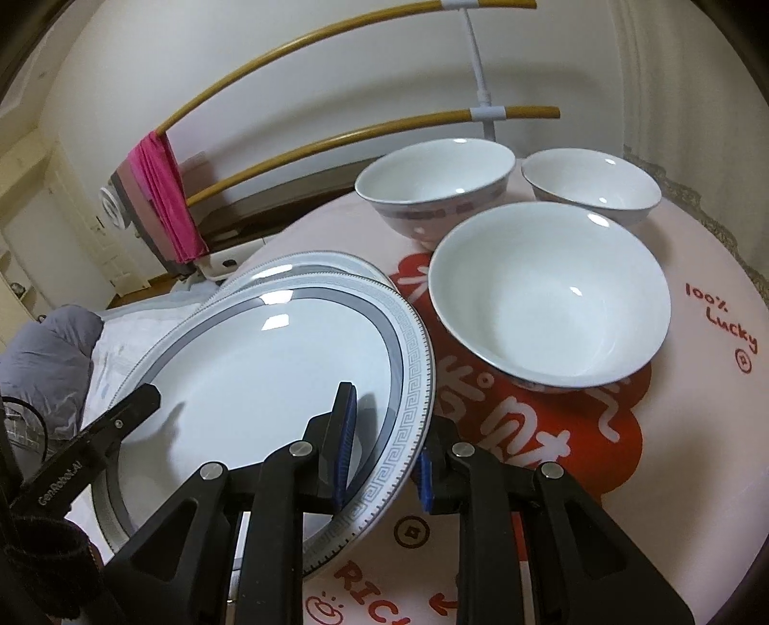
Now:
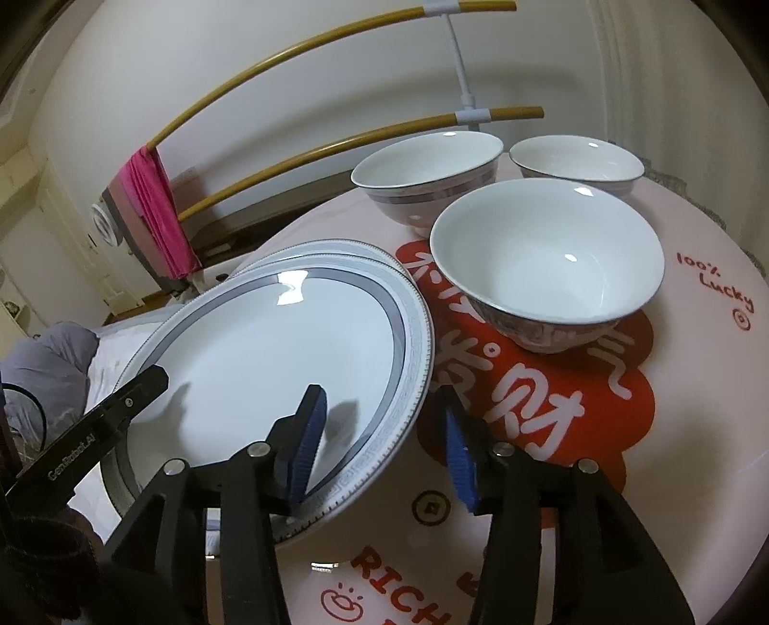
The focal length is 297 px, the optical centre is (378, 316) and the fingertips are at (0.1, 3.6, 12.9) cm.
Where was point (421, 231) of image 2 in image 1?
[426, 244]
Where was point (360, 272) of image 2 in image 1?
[358, 293]
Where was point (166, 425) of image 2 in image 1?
[160, 445]
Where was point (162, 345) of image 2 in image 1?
[157, 364]
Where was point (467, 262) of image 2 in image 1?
[469, 290]
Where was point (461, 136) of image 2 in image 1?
[472, 145]
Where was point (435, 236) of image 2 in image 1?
[437, 260]
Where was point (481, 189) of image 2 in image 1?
[489, 212]
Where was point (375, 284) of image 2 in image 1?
[372, 307]
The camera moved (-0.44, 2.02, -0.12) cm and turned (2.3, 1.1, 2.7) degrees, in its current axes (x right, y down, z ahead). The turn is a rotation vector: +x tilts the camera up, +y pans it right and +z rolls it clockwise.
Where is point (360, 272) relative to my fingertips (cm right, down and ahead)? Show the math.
Same point in image 1: (358, 293)
Lens distortion: small
Without the rotation = (358, 293) rotated by (-2.3, -1.1, -2.7) degrees = (352, 306)
Parallax in y = 306 − 272 = 34 px
Pixels from centre = 306 − 316 = -10 px
Depth = (focal length × move down − pixels from centre × move ahead) / parallax = (297 × 2.02 − (-10) × (-0.12)) / 34 = (599.94 − 1.2) / 34 = 598.74 / 34 = 17.6 cm
Right of the camera = (x − centre x) × depth / focal length = (360 − 378) × 17.6 / 297 = -1.1 cm
Down from the camera = (y − centre y) × depth / focal length = (272 − 316) × 17.6 / 297 = -2.6 cm
Offset = (right, down, depth) − fingertips = (-1.1, -2.6, 17.6) − (0.1, 3.6, 12.9) = (-1.2, -6.2, 4.7) cm
Would the fingertips close on that exact spot? no
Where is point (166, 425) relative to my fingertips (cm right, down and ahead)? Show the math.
Same point in image 1: (160, 445)
Lens distortion: too large to triangulate
Depth ≈ 15.9 cm
Right of the camera ≈ -15.0 cm
Down from the camera ≈ 7.7 cm
Offset = (right, down, depth) − fingertips = (-15.0, 7.7, 15.9) − (0.1, 3.6, 12.9) = (-15.1, 4.1, 3.0) cm
Would the fingertips close on that exact spot? no
